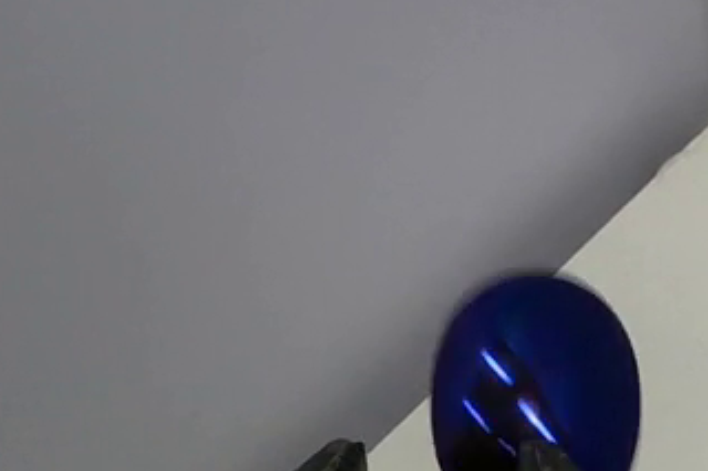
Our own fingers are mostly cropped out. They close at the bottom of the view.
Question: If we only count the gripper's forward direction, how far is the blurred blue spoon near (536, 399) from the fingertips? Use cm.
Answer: ~1.5 cm.

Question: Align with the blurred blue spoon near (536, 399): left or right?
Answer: Right.

